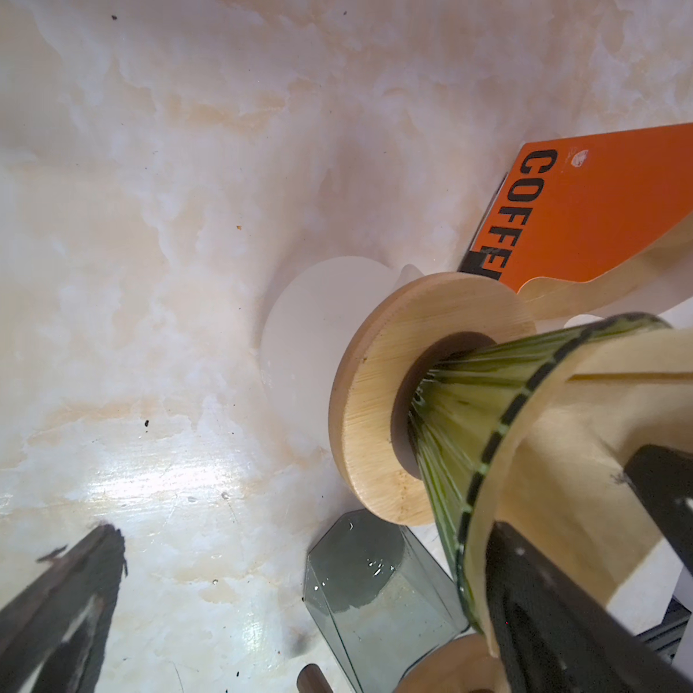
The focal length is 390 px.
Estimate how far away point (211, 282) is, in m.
0.205
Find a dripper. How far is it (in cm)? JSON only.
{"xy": [458, 420], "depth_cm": 10.8}
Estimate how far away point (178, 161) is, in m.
0.186
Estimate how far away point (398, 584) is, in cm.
23.3
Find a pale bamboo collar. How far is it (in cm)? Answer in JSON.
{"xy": [368, 391], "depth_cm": 13.8}
